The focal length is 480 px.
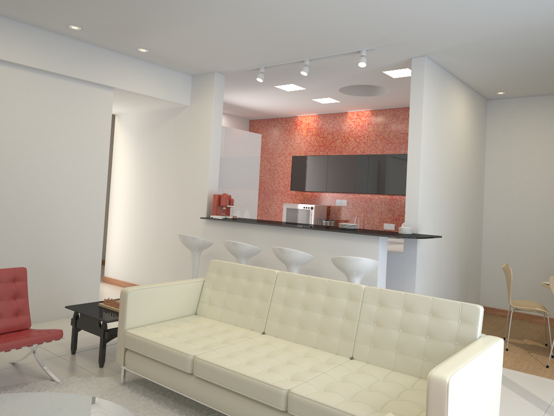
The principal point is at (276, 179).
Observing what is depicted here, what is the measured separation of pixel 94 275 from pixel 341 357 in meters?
3.67

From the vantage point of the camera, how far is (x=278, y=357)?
10.5 ft

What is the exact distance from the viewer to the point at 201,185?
6.55 metres

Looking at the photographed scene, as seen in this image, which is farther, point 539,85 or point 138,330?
point 539,85

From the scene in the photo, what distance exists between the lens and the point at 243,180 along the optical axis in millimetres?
7271

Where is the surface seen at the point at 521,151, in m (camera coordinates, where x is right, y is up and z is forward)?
(3.54, 0.41, 6.93)

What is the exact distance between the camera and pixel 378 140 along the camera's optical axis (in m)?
8.37

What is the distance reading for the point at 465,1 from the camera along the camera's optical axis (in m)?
3.92

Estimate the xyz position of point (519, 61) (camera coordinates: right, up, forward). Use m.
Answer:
(2.72, 1.33, 5.38)

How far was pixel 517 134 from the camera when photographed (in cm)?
698

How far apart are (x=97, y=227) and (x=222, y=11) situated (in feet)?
9.99

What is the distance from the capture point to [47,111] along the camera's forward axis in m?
5.31

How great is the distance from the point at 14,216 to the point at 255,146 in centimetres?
353

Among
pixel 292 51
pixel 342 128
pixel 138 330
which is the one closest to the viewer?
pixel 138 330

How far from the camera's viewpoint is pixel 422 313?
3.07 m

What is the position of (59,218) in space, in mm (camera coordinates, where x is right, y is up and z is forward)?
(-2474, -435, 5440)

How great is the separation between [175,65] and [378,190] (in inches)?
150

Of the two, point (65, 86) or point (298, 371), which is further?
point (65, 86)

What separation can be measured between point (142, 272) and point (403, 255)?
3.97 meters

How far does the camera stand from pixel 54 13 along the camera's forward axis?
15.4ft

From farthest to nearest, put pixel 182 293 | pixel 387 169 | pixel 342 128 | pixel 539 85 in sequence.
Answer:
pixel 342 128 → pixel 387 169 → pixel 539 85 → pixel 182 293

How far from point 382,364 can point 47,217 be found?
4.01 meters

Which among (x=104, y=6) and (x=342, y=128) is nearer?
(x=104, y=6)
